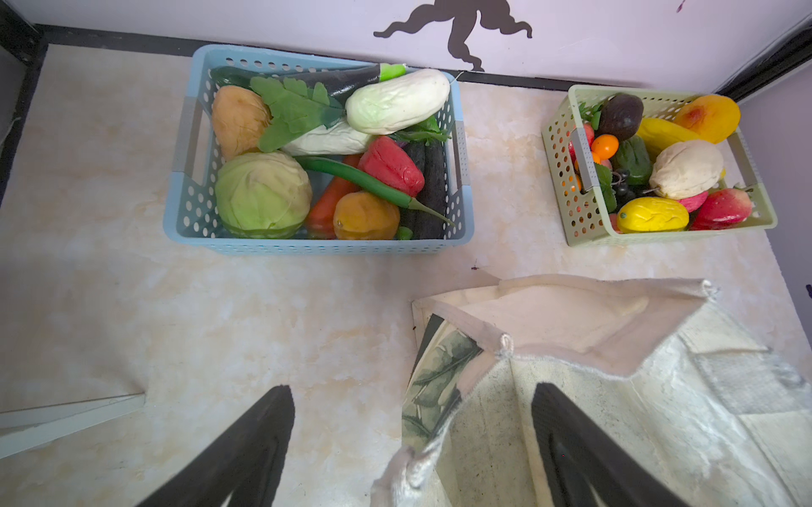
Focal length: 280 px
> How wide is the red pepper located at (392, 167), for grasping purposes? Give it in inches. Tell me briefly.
Looks like 1.6 in.
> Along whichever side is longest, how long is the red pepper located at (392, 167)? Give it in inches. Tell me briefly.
close to 2.9 in
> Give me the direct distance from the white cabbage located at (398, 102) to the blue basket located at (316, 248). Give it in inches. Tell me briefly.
I'd say 6.6 in.
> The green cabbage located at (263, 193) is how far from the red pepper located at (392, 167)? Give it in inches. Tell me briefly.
Roughly 5.2 in.
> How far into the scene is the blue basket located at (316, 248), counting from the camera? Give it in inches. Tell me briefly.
Approximately 11.8 in.
